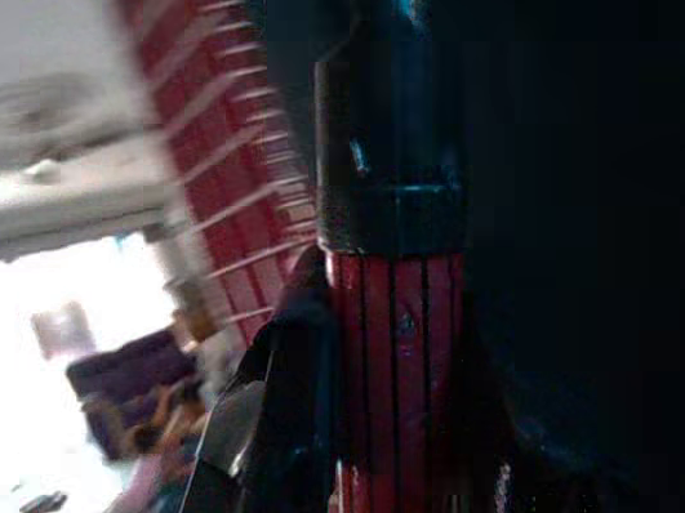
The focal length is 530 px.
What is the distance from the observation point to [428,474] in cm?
8.1

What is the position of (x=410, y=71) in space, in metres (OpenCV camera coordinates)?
(0.009, -0.025, 0.071)

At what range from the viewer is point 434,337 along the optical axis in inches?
3.00

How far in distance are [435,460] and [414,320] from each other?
0.076 feet

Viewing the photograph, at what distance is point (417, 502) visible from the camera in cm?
8.2

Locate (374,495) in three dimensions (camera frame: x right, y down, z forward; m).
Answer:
(0.005, 0.038, 0.083)

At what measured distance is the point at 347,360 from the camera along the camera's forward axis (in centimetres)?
7.9

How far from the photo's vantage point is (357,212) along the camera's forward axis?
0.245 feet

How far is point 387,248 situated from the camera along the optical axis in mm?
74

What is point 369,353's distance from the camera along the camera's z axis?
0.077 metres

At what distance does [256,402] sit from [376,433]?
0.024m

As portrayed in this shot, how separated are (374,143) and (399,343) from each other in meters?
0.028

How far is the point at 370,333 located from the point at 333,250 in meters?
0.013

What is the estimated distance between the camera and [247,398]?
0.210 ft

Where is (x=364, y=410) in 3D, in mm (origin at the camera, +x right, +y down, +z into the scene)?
(3, 23, 79)

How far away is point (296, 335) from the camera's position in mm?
70

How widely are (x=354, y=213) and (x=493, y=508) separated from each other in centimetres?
4.2
